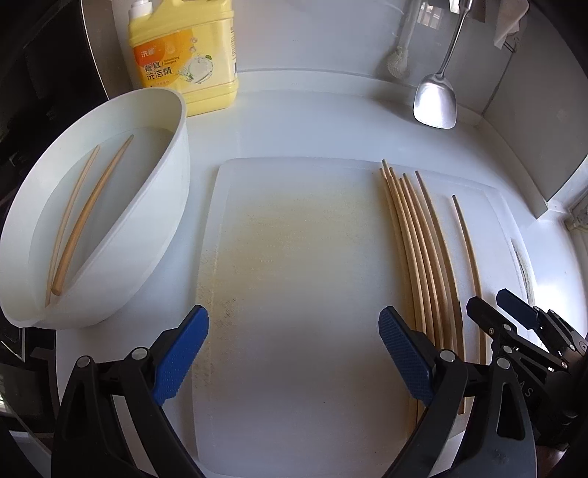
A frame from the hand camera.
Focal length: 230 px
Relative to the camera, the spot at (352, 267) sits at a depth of 0.164 m.
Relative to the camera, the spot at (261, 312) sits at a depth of 0.146 m.
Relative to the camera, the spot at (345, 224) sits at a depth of 0.180 m.
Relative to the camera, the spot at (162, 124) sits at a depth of 0.214 m.
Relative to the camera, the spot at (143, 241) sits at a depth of 0.125 m.
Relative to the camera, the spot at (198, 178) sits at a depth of 0.211 m.
